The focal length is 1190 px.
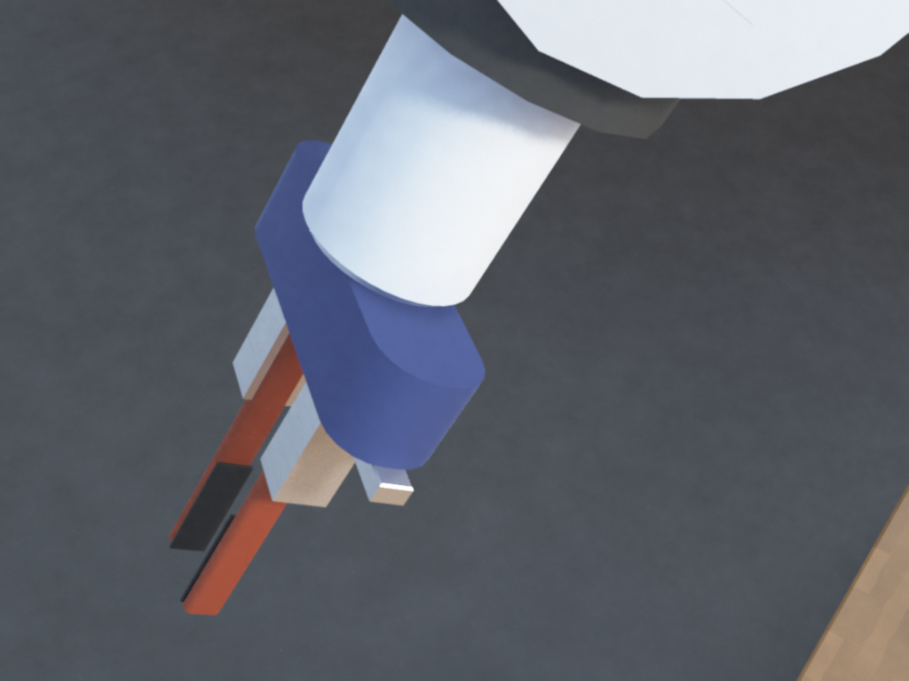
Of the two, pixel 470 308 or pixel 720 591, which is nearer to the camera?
pixel 720 591

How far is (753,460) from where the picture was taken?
1.690 m

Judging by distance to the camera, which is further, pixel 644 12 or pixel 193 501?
pixel 193 501

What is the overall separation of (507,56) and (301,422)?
0.112m

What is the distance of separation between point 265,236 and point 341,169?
5.4 centimetres

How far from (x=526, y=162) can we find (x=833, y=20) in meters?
0.071

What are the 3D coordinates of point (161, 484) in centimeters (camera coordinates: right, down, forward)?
(-40.7, 20.0, 164.5)

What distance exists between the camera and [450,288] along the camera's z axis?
275mm

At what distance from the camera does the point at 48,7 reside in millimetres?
2541

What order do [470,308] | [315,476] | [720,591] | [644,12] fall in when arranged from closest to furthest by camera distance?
1. [644,12]
2. [315,476]
3. [720,591]
4. [470,308]

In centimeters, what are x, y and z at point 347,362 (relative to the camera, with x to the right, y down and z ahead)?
(-2.4, 0.5, 26.5)

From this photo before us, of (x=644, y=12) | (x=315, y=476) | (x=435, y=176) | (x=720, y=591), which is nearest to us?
(x=644, y=12)

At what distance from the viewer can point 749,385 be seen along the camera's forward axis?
1792 millimetres

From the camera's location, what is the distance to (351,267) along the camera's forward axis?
0.268 m

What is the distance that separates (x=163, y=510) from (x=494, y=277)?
66.6cm

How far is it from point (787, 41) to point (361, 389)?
0.371 feet

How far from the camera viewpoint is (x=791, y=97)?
2.337 meters

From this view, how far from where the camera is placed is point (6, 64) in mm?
2384

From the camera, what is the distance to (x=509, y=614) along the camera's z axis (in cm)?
150.8

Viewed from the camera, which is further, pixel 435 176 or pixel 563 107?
pixel 435 176

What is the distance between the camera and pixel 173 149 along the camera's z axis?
219.1 centimetres

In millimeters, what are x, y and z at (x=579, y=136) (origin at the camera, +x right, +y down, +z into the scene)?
(235, -386, 2237)

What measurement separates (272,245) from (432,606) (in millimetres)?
1259
